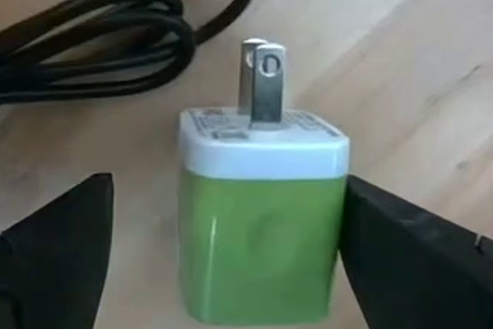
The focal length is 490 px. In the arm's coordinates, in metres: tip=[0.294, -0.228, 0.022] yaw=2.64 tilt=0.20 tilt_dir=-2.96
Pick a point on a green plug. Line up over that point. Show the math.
Green plug: pixel (262, 229)
Going straight down, the gripper lands at: (225, 195)
Gap right in the picture ~ 0.004 m
Gap up in the picture ~ 0.000 m
Picture right, in the arm's axes = (cos(yaw), sin(yaw)) = (cos(2.64), sin(2.64)) = (-0.877, 0.481)
Picture up, in the arm's axes = (-sin(yaw), cos(yaw)) = (-0.481, -0.877)
Move = gap right * picture right + gap up * picture up = 0.004 * (-0.877, 0.481) + 0.000 * (-0.481, -0.877) = (-0.004, 0.002) m
Goal = tip + move = (0.294, -0.228) + (-0.004, 0.002) = (0.290, -0.226) m
Length of the move = sqrt((-0.004)**2 + 0.002**2) = 0.004 m
Lined up before moving (within 0.02 m)? 0.004 < 0.02, so yes
